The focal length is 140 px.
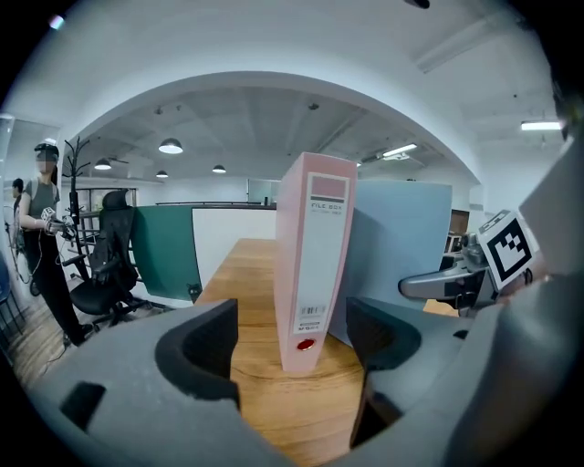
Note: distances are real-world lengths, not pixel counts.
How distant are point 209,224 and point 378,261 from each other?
1.00 m

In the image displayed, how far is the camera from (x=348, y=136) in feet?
11.95

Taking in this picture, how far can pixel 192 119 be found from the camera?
264.0cm

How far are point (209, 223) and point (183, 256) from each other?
37.1cm

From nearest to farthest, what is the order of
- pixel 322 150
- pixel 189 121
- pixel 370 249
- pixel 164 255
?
pixel 370 249, pixel 164 255, pixel 189 121, pixel 322 150

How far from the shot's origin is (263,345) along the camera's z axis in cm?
22.7

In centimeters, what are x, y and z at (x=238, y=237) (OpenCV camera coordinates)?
(-37.8, 4.3, 94.6)

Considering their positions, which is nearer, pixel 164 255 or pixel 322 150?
pixel 164 255

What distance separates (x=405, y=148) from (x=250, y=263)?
4.66 meters

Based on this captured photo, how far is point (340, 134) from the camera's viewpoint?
3.57 metres

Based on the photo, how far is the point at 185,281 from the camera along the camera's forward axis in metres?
0.97

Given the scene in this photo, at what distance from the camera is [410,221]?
15.9cm

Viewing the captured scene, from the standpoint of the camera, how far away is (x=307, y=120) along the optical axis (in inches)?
128.12

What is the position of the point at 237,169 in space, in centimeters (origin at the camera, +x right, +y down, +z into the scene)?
(-227.6, -263.9, 531.3)

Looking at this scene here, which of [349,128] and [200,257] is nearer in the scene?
[200,257]

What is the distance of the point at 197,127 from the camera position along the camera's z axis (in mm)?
3079

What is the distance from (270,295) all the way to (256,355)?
19.4cm
